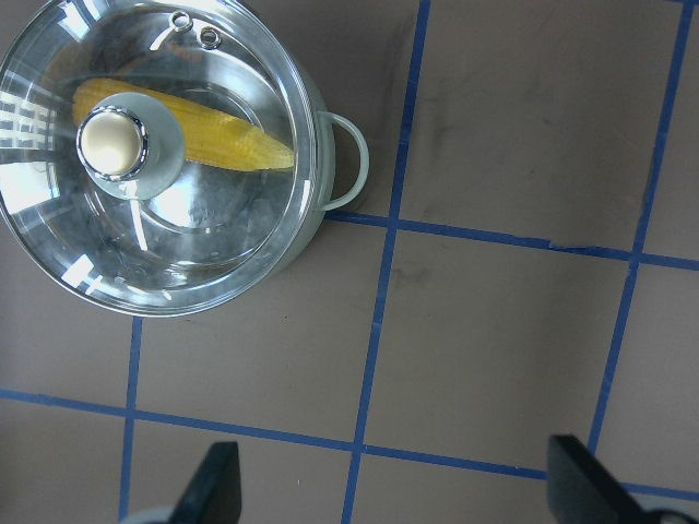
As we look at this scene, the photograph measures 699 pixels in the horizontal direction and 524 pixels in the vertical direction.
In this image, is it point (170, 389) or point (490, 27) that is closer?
point (490, 27)

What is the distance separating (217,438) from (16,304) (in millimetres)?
252

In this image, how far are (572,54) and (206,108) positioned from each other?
332mm

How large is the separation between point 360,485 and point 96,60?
1.537ft

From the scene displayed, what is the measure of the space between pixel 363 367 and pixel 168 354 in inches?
7.95

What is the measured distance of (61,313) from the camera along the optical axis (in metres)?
0.52

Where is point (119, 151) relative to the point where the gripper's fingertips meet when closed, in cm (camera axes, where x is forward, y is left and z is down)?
(13.7, 15.0, -12.3)

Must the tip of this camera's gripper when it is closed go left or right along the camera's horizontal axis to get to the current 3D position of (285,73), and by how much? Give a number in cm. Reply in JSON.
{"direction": "left", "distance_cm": 6.0}

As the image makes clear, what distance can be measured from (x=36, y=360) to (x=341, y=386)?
1.061ft

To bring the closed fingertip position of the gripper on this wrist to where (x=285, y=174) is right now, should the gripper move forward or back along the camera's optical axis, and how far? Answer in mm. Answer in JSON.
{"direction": "forward", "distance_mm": 265}

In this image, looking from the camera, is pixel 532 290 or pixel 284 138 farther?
pixel 532 290

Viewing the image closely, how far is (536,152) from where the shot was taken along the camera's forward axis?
0.48 meters

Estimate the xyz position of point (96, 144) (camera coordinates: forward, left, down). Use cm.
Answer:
(29.6, 15.3, -6.7)

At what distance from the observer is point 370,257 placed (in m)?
0.50

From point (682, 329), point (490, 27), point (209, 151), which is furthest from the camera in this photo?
point (682, 329)

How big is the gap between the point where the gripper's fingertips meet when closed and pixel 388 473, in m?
0.41

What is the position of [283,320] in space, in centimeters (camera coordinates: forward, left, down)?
(51.3, 7.4, 6.3)

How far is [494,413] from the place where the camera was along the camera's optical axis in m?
0.52

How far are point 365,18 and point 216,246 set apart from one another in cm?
25.1

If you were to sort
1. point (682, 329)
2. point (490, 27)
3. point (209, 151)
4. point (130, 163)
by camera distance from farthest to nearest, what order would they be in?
point (682, 329)
point (490, 27)
point (209, 151)
point (130, 163)

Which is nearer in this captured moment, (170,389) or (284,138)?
(284,138)

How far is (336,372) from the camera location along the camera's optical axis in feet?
1.70

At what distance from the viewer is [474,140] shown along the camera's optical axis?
0.48m

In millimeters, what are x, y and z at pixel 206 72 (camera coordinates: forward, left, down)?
(420, 124, -155)

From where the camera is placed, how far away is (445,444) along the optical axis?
52.5 cm

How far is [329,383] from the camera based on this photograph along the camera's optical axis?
0.52 meters

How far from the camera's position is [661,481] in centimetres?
52.1
